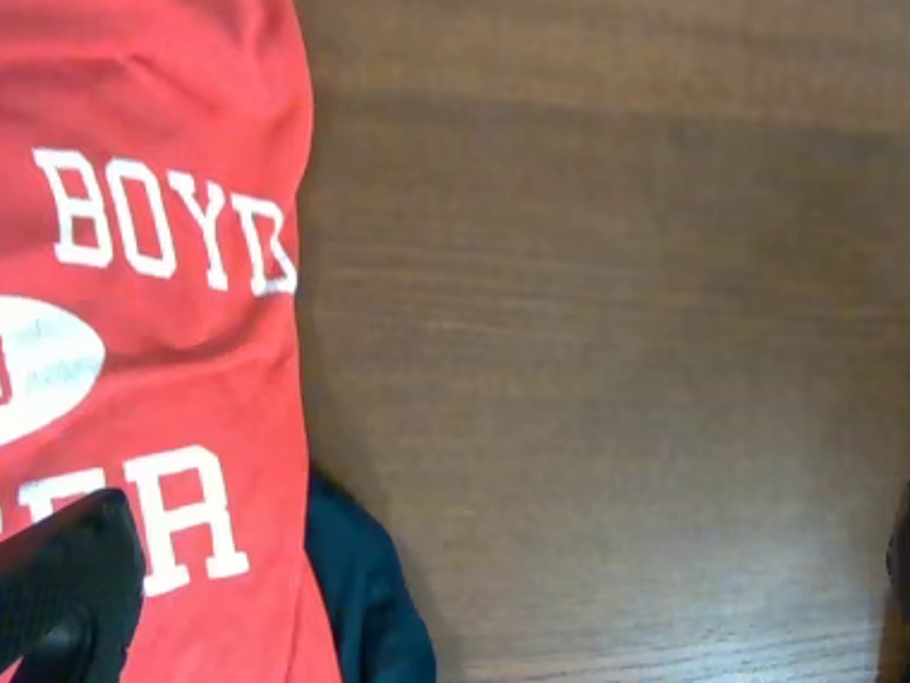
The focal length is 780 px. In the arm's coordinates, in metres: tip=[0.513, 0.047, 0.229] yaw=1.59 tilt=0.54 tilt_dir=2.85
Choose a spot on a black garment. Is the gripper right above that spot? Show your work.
Black garment: pixel (384, 645)
Spot straight below the gripper: (417, 364)
Error right in the picture ≈ -0.012 m
Error up in the picture ≈ -0.112 m
Picture right, in the arm's axes = (cos(yaw), sin(yaw)) = (cos(1.59), sin(1.59)) = (-0.019, 1.000)
Picture up, in the arm's axes = (-sin(yaw), cos(yaw)) = (-1.000, -0.019)
Move = error right × picture right + error up × picture up = -0.012 × (-0.019, 1.000) + (-0.112) × (-1.000, -0.019) = (0.112, -0.010) m
New position = tip + move = (0.513, 0.047) + (0.112, -0.010) = (0.625, 0.037) m
Length of the move = √(0.112² + (-0.010)²) = 0.112 m
Lined up (within 0.02 m)? 0.112 ≥ 0.02, so no
